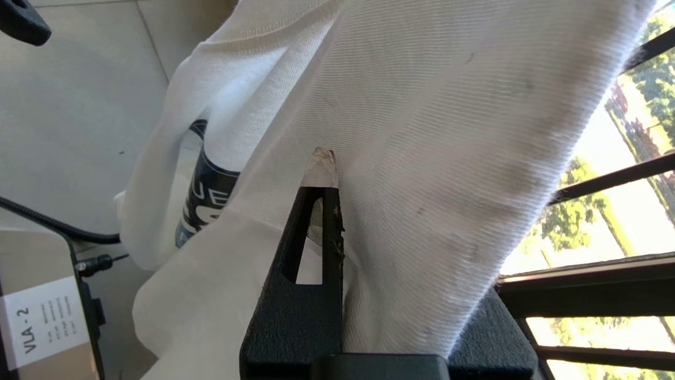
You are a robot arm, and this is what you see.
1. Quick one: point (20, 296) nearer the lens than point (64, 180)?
Yes
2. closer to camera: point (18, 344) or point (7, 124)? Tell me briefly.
Should be point (18, 344).
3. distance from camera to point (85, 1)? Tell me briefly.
The camera is 93.9 centimetres from point (85, 1).
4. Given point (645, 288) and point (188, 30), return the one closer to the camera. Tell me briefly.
Pretty sure it's point (645, 288).
